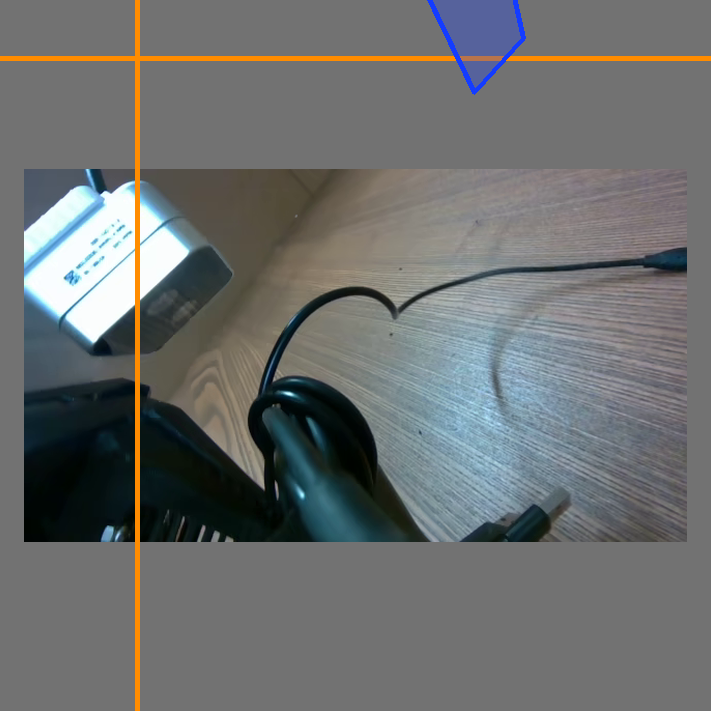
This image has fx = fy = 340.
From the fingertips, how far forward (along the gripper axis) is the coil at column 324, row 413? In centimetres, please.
~1.0 cm
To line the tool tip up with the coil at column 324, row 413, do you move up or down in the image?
up
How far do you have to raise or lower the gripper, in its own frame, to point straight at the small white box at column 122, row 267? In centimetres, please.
up by 5.5 cm
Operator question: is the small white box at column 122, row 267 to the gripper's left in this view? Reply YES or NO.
YES
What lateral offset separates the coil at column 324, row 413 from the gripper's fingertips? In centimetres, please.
left by 0.8 cm
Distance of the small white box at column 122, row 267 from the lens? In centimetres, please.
~8.9 cm
